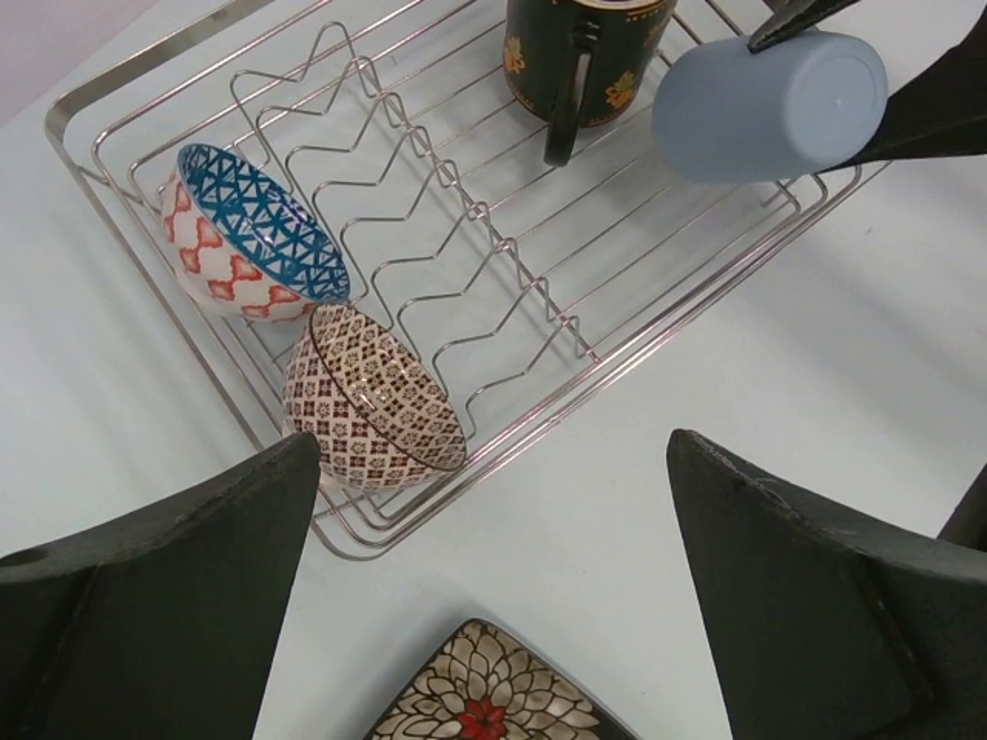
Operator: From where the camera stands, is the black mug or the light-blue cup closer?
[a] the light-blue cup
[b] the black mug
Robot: [a]
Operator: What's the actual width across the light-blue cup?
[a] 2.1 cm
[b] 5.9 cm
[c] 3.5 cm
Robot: [b]
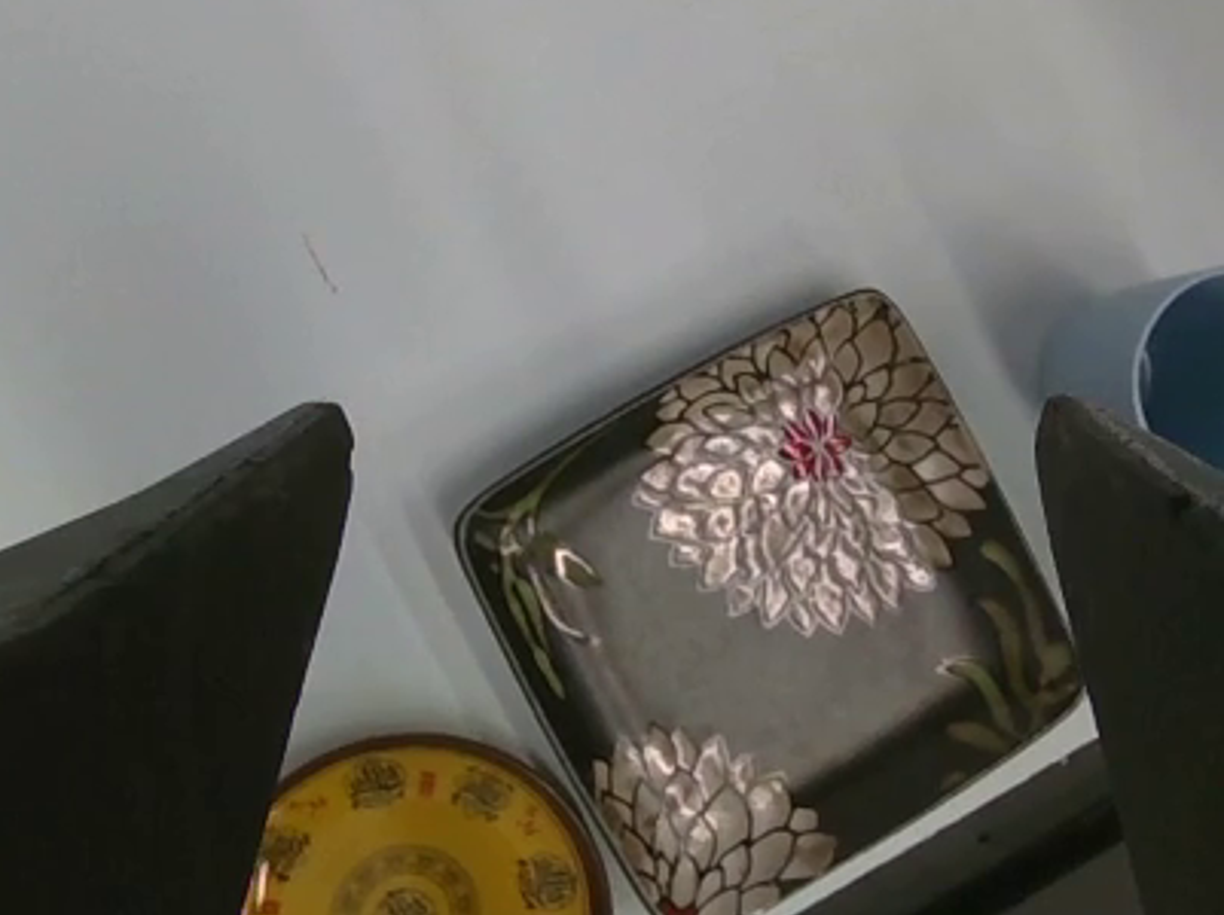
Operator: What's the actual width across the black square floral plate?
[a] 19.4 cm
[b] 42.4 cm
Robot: [a]
